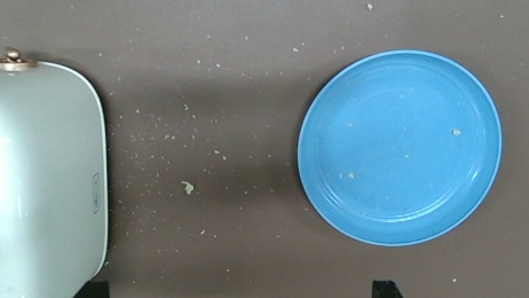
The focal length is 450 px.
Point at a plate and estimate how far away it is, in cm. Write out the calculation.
Pixel: (400, 142)
Opposite edges: (298, 148), (500, 148)
Size in pixels = 500 - 298 = 202 px
True size: about 19.9 cm
Distance = focal length * true size / size in pixels = 450 * 19.9 / 202 = 44.3 cm
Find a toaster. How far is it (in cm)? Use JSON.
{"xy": [4, 136], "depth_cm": 28.5}
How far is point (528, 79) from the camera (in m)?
0.44
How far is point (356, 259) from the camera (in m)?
0.48
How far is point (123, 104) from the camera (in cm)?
43.7
